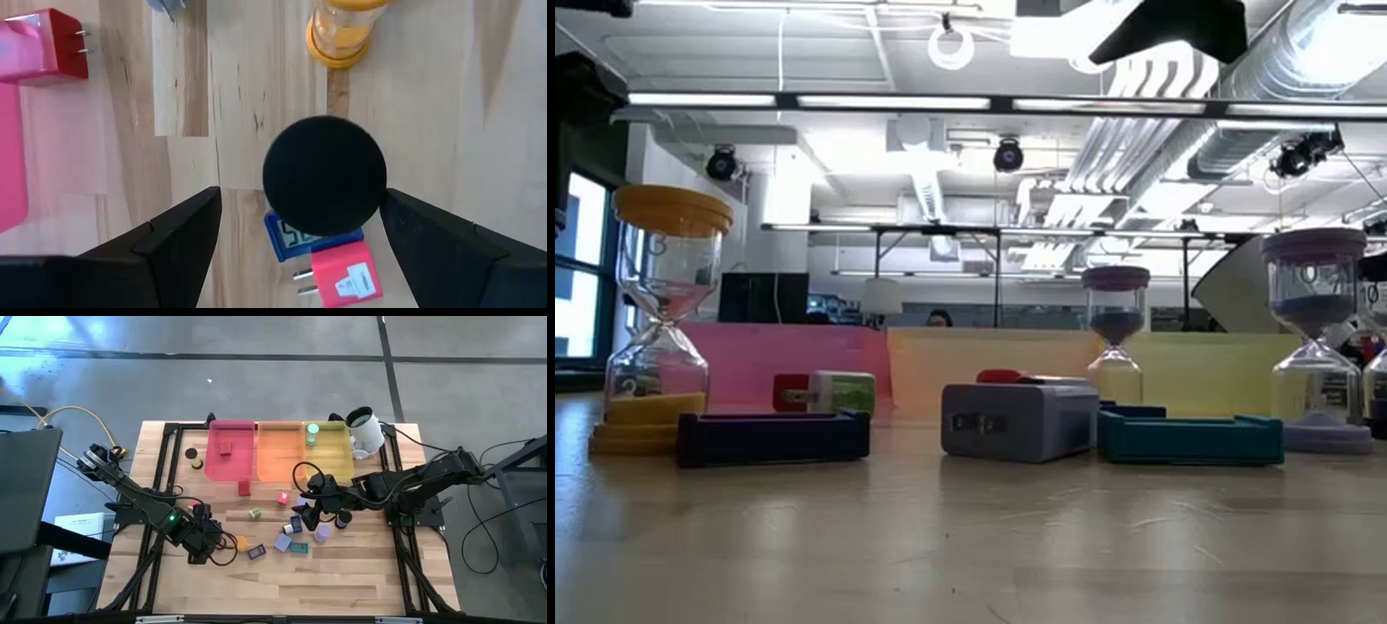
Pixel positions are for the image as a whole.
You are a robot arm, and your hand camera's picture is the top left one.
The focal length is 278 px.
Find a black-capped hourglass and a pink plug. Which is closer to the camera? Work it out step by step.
Black-capped hourglass: pixel (323, 175), depth ≈ 10.1 cm
Pink plug: pixel (343, 274), depth ≈ 17.3 cm
Depths: 10.1 < 17.3
Closer: black-capped hourglass
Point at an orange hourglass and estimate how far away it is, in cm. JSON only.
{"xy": [343, 30], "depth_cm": 13.7}
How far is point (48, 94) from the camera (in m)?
0.226
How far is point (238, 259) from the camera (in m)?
0.216
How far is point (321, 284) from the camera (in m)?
0.176
